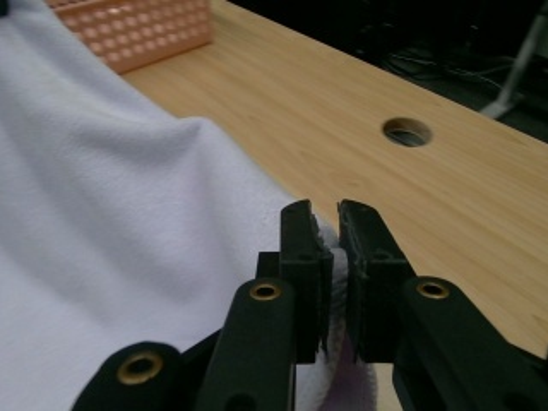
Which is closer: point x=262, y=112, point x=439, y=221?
point x=439, y=221
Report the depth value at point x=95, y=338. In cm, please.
~21.9 centimeters
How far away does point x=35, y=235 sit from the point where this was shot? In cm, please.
~23.5 centimeters
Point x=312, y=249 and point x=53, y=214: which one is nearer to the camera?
point x=312, y=249
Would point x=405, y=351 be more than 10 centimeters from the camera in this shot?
nope
